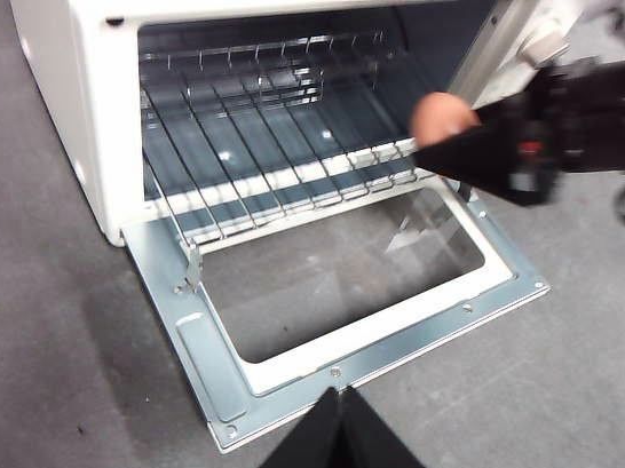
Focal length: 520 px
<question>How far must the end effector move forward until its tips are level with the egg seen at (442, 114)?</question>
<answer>0.25 metres</answer>
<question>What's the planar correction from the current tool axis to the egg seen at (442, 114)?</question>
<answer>right: 0.06 metres, up: 0.05 metres</answer>
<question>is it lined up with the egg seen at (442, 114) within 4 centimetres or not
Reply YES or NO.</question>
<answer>NO</answer>
